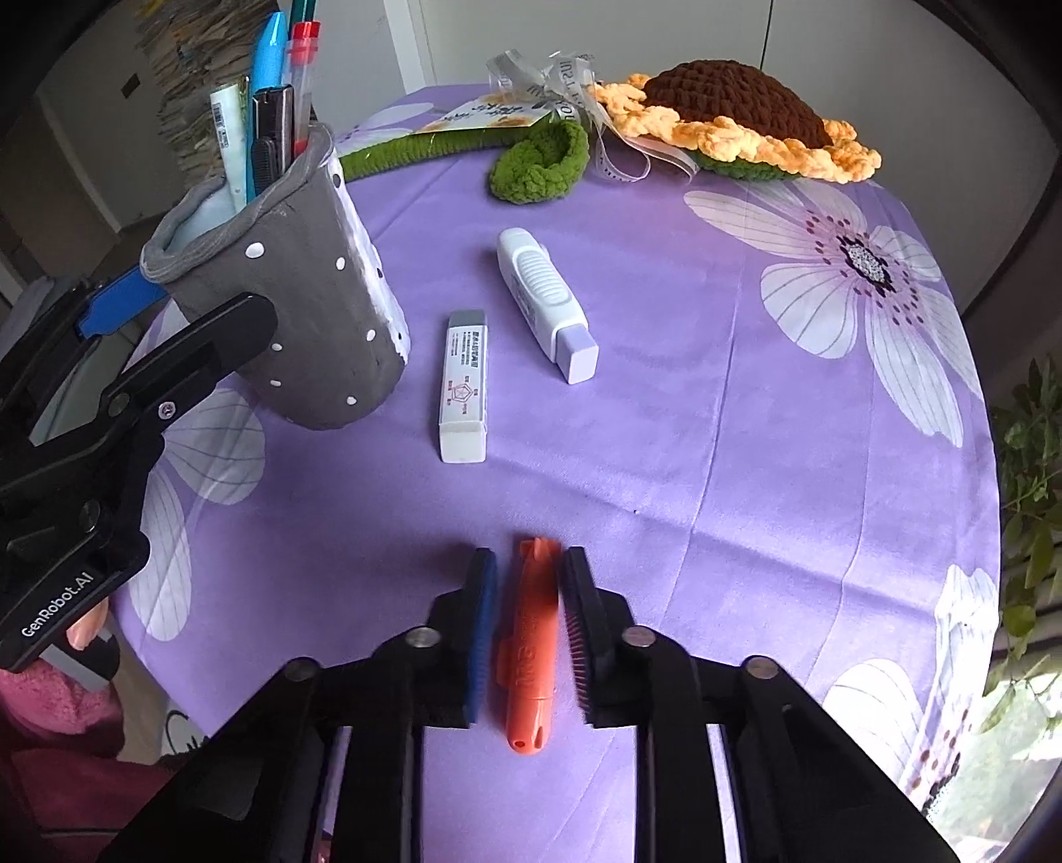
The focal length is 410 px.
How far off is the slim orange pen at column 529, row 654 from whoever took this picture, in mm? It's about 110mm away.
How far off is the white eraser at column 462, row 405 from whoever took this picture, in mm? It's about 141mm away.
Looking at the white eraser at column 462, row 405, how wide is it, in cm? About 1.6cm, judging by the image.
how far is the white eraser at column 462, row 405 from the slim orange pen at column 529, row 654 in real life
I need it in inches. Roughly 3.3in.
